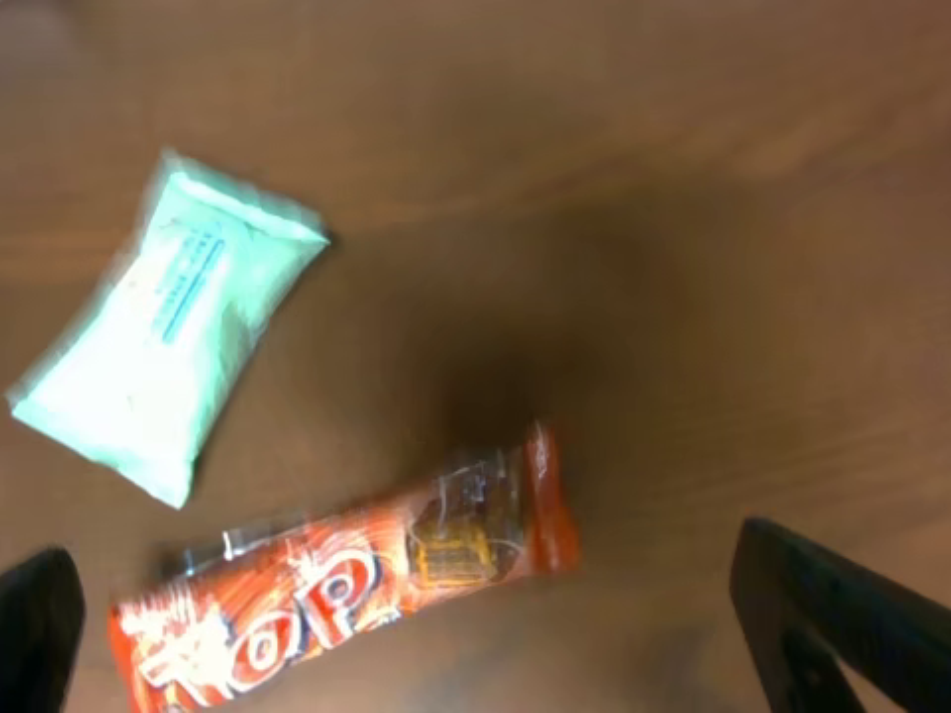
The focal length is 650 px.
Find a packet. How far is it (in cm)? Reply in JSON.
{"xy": [306, 585], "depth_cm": 22.9}
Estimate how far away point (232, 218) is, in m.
0.274
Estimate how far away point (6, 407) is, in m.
0.284
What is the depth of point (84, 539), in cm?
26.1
